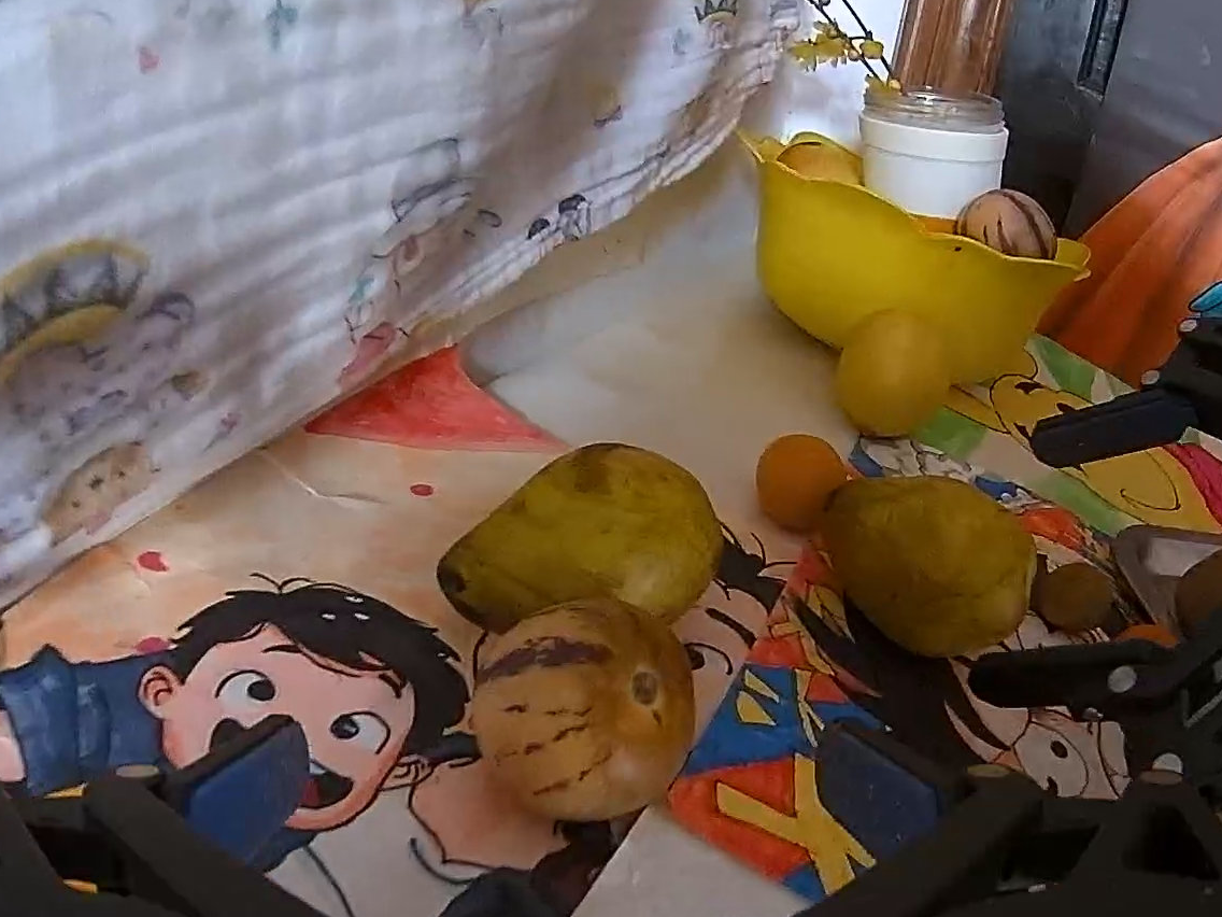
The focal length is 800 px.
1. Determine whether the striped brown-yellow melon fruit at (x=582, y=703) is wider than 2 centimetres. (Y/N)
Y
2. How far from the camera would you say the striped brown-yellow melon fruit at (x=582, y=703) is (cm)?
15.2 centimetres.
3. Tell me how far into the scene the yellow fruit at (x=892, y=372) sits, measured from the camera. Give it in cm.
It's 32.9 centimetres away.
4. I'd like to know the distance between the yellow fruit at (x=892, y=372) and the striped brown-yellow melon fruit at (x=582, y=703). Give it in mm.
~250 millimetres
